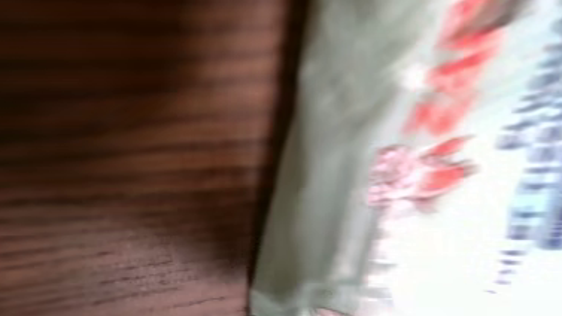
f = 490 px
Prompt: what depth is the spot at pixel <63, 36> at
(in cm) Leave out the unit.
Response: 6.9

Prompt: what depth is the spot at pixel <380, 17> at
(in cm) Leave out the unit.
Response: 7.1

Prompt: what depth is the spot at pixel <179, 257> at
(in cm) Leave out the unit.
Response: 9.6

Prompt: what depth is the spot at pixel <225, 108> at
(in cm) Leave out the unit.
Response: 8.2

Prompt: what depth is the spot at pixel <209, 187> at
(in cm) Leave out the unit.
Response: 8.9

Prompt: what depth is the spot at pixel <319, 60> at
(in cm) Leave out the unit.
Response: 7.8

